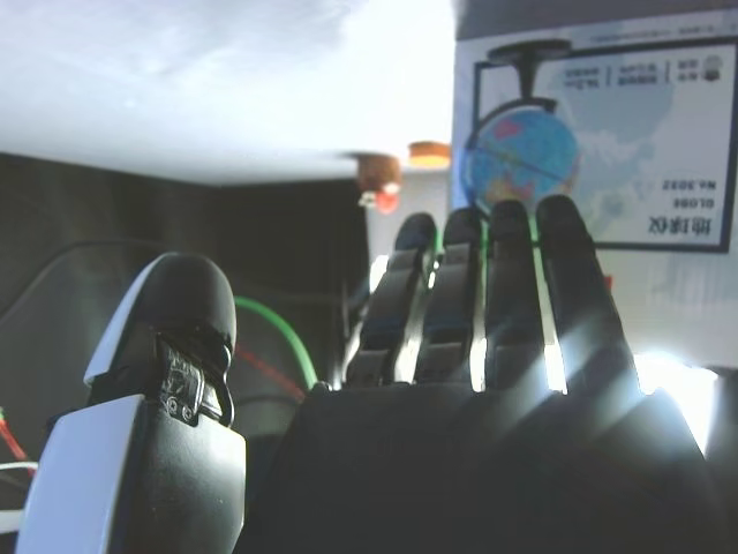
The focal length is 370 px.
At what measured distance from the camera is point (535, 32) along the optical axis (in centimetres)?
16.8
